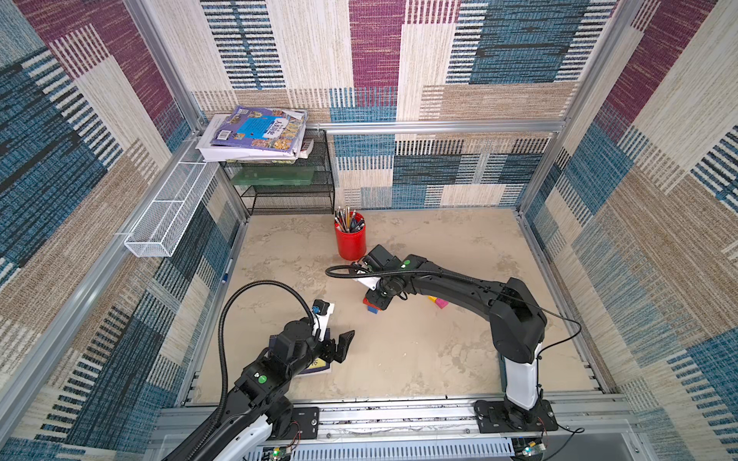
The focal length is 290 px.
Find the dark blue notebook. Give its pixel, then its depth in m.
(319, 364), 0.829 m
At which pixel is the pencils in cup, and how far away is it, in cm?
(346, 220), 102.5 cm
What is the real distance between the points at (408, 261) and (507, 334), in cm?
25.7
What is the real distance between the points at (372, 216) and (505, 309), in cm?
79.1
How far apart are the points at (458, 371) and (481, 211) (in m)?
0.68
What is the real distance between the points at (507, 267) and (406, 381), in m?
0.55
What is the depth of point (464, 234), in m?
1.16
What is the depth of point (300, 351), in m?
0.60
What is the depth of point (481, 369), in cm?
83.8
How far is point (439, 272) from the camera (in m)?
0.59
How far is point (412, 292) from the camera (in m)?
0.65
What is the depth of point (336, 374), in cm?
83.2
